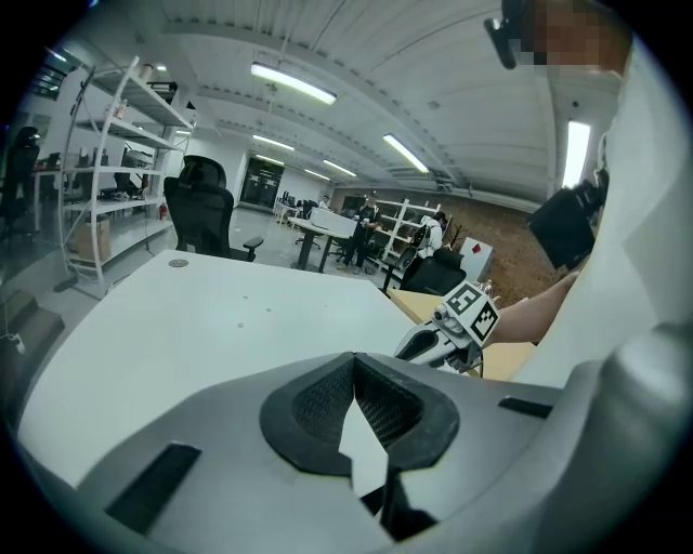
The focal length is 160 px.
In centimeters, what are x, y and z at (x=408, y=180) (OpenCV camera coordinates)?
(155.7, -249.5, 381.8)

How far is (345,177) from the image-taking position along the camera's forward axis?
5139 mm

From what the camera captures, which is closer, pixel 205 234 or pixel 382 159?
pixel 205 234

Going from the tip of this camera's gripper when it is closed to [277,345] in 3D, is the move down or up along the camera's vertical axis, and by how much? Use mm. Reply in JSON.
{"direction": "down", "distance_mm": 72}

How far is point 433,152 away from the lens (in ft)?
7.575

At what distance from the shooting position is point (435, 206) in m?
3.580

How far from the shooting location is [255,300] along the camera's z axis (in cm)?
34.8

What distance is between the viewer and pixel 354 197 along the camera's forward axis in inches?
174.73

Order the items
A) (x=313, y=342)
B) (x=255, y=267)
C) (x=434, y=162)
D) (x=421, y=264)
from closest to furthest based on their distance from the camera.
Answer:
1. (x=313, y=342)
2. (x=255, y=267)
3. (x=421, y=264)
4. (x=434, y=162)

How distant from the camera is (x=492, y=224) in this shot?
2.606m

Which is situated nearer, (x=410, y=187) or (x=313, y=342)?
(x=313, y=342)

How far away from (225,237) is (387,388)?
3.515 feet

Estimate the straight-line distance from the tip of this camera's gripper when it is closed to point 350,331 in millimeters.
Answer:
275

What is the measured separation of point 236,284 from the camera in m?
0.373

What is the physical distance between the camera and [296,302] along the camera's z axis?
1.325 ft

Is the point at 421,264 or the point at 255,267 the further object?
the point at 421,264

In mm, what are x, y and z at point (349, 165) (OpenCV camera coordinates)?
(-9, -3550, 4701)

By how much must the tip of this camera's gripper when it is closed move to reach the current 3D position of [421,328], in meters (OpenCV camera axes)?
(0.132, 0.051, 0.184)

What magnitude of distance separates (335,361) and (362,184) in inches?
229.95

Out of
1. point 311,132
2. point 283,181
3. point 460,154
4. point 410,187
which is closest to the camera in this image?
point 460,154

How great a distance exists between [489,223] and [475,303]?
147.72 inches

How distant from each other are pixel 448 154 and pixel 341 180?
3.683 m

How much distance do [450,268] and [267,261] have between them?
256.2 cm

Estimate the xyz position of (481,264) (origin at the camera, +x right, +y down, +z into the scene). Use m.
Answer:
(2.243, -0.175, 2.346)

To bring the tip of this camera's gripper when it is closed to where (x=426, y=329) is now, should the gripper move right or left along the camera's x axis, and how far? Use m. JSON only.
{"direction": "right", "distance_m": 0.137}

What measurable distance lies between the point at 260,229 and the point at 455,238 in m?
4.761

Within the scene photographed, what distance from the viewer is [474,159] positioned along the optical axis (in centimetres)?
207.4
